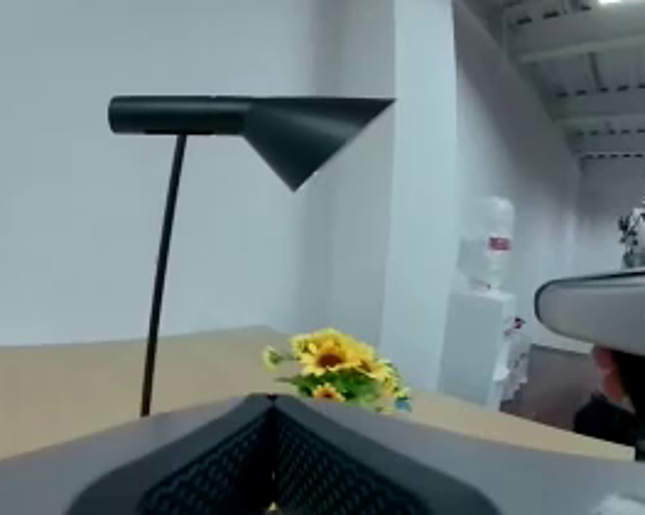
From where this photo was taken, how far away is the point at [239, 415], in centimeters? Maybe 10 centimeters.
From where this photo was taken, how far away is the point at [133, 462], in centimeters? Maybe 6 centimeters.
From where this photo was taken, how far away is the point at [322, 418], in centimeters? Maybe 9 centimeters.
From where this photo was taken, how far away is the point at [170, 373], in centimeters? Maybe 70 centimeters.
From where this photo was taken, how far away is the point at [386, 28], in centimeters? Maybe 121 centimeters.
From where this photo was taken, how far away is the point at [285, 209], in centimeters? Maybe 120 centimeters.
